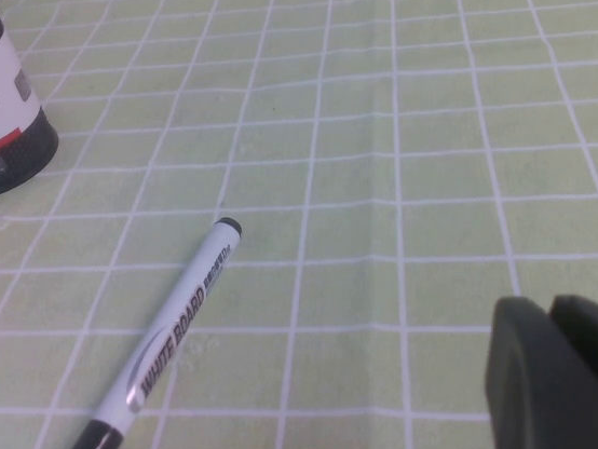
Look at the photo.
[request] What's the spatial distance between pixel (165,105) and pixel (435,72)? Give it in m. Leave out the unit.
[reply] 0.173
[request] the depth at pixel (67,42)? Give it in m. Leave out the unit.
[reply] 0.511
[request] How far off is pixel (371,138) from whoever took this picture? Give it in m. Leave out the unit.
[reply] 0.367
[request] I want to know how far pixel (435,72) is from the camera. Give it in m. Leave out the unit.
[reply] 0.404
